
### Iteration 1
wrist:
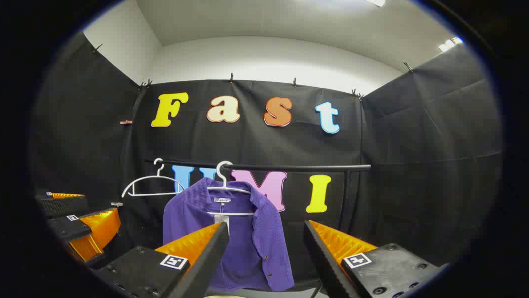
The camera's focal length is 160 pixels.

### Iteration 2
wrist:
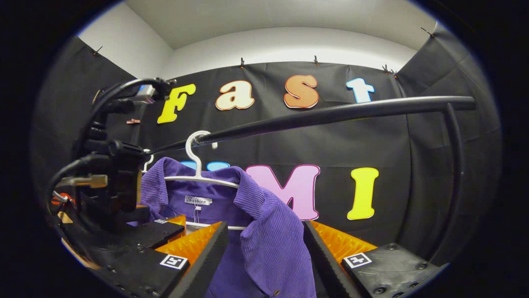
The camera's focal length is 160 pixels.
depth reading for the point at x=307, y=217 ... 25.5 inches
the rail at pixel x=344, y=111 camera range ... 5.4 inches
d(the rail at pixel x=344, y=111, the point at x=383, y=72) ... 45.6 inches
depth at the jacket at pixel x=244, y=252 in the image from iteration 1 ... 18.1 inches
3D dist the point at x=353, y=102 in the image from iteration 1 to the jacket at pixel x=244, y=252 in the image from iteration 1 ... 54.6 inches
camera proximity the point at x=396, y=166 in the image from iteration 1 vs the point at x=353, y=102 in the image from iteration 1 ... the point at x=396, y=166 in the image from iteration 1
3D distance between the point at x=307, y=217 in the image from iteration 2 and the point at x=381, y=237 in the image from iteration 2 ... 18.3 inches
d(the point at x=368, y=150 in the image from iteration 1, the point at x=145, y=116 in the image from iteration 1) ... 67.4 inches
